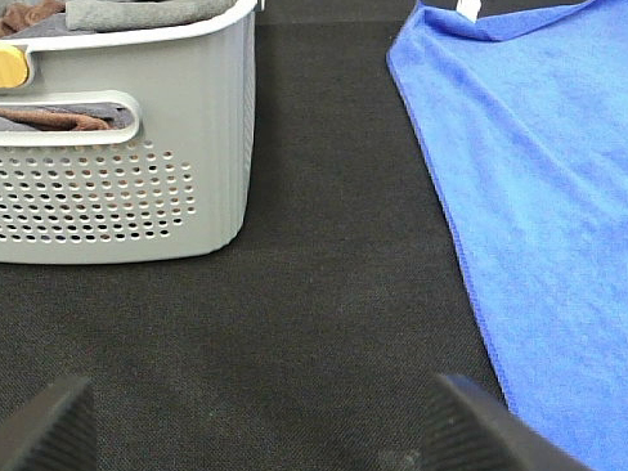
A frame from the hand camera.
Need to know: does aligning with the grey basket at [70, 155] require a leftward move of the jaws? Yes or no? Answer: Yes
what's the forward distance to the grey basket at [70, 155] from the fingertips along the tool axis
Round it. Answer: 29 centimeters
